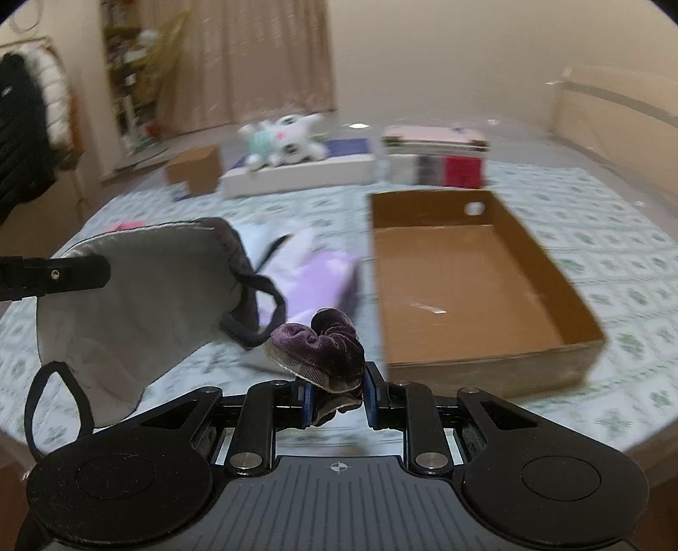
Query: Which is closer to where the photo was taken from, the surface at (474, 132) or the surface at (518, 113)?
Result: the surface at (474, 132)
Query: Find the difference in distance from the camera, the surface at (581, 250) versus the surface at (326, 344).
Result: about 32.8cm
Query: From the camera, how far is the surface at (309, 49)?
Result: about 163.2cm
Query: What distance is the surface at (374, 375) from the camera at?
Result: about 10.7cm
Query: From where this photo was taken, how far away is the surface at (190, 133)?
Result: about 200.0cm
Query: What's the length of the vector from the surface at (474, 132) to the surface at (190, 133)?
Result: about 213.7cm
